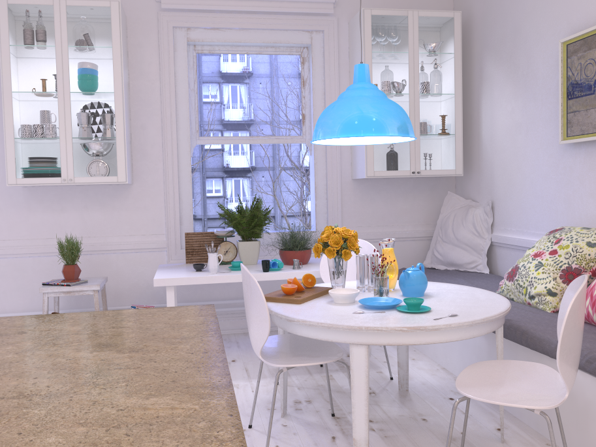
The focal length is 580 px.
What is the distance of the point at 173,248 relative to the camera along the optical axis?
4.66 meters

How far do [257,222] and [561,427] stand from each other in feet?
8.11

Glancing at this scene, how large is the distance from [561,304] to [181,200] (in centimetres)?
319

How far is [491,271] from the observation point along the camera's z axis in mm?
4545

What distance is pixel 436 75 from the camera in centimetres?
459

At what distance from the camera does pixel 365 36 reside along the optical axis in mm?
4459

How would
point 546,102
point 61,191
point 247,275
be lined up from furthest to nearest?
point 61,191 → point 546,102 → point 247,275

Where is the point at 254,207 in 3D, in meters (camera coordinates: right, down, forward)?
(-0.31, -0.11, 4.13)

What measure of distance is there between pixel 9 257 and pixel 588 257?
399 centimetres

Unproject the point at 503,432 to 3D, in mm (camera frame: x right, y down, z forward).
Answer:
(922, 939, 2607)

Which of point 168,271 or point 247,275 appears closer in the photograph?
point 247,275

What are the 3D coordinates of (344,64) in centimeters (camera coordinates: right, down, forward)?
(39, -133, 484)

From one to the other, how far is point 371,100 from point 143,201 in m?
2.37

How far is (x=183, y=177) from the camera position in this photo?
15.4 ft

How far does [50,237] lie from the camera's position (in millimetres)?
4487

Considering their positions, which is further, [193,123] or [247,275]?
[193,123]

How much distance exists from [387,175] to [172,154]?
172 cm

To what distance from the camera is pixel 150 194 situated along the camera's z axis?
4609 mm

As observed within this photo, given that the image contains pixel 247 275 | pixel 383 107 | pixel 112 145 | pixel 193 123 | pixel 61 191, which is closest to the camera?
pixel 247 275

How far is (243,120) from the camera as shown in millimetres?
4863

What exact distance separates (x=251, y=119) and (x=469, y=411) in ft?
9.62

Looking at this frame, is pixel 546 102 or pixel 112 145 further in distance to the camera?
pixel 112 145

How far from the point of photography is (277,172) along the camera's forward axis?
816 cm
